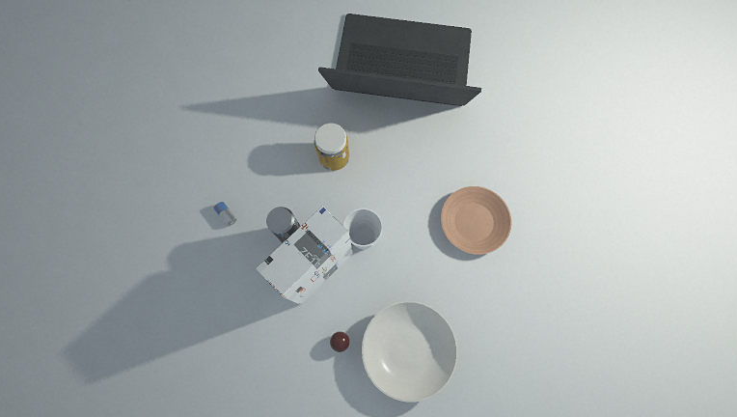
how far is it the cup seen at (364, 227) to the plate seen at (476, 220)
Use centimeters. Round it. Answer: 25
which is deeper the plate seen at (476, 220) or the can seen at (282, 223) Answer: plate
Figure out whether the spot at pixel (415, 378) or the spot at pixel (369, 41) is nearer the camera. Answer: spot at pixel (415, 378)
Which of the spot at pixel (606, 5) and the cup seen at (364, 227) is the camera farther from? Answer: spot at pixel (606, 5)
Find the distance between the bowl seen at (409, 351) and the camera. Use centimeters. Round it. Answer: 87
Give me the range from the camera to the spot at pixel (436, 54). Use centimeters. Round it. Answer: 106
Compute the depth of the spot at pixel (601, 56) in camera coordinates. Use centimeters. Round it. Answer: 107
